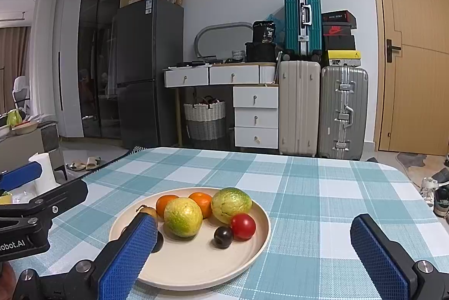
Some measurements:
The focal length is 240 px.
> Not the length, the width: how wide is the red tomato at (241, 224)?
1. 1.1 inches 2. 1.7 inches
1
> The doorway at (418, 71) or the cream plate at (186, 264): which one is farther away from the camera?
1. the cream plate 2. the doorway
2
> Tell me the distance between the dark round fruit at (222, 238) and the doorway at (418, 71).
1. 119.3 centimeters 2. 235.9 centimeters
2
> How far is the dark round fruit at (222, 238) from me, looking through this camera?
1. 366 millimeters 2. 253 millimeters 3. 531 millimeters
2
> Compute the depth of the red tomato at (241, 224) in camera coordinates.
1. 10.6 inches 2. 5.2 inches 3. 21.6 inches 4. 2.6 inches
1
